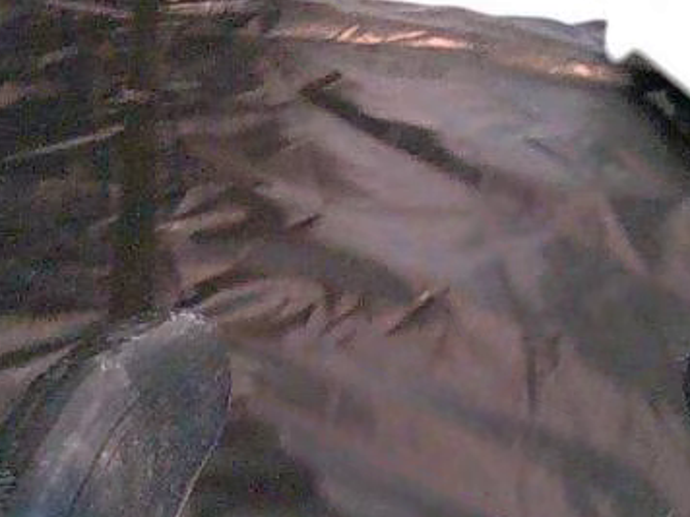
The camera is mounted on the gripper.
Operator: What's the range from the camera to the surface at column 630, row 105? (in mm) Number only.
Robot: 493
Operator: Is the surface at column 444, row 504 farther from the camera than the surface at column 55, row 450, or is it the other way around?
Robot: surface at column 444, row 504
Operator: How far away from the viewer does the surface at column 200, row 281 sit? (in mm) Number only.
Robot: 259
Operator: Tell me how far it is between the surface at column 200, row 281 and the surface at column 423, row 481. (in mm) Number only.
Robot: 99
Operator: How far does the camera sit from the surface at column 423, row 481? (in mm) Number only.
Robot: 211
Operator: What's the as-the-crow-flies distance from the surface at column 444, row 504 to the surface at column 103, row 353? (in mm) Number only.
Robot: 149
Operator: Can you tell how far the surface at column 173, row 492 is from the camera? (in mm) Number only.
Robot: 85
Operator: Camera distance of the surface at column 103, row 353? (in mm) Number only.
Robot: 78
